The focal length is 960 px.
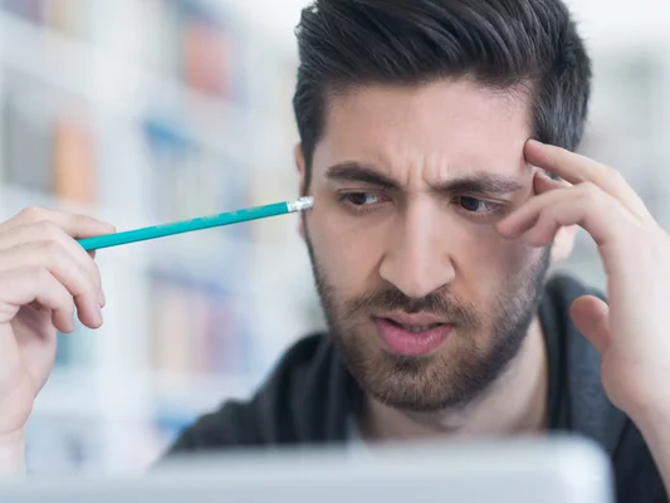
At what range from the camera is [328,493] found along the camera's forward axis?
328 mm

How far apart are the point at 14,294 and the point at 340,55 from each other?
50 centimetres

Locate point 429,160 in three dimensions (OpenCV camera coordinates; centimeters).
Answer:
(11, -11, 112)

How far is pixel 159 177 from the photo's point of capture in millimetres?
2907

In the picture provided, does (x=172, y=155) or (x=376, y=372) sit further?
(x=172, y=155)

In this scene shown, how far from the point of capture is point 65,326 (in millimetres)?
1130

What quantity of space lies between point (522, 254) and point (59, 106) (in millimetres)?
1638

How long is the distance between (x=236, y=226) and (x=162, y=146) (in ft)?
1.99

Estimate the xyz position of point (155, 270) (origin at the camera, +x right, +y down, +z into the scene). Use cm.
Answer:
(-55, 6, 292)

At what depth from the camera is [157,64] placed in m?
2.92

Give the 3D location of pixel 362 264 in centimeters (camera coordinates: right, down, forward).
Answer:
(3, 2, 119)

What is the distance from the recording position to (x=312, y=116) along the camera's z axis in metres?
1.30

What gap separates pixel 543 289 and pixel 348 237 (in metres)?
0.30

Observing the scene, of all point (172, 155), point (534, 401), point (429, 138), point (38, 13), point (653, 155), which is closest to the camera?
point (429, 138)

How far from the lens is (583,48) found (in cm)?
131

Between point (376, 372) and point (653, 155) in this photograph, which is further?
point (653, 155)

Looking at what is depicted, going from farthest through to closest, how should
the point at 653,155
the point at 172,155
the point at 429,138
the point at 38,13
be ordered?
the point at 653,155
the point at 172,155
the point at 38,13
the point at 429,138

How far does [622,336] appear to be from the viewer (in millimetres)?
1006

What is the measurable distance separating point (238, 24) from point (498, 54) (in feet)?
8.03

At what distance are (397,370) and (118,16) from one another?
181 cm

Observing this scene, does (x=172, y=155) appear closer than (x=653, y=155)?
Yes

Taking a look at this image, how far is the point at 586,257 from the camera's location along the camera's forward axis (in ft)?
12.4

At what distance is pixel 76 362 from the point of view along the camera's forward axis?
2463 mm
